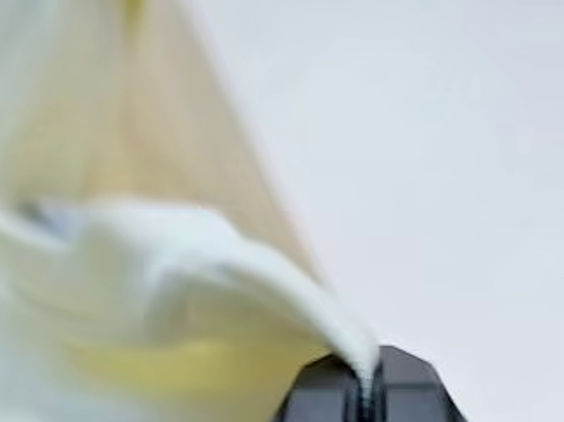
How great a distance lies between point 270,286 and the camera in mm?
80

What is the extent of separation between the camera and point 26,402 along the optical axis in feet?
0.462

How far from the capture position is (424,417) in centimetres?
6.0

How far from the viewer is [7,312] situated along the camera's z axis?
15.0 cm

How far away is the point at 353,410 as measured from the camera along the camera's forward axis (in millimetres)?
68
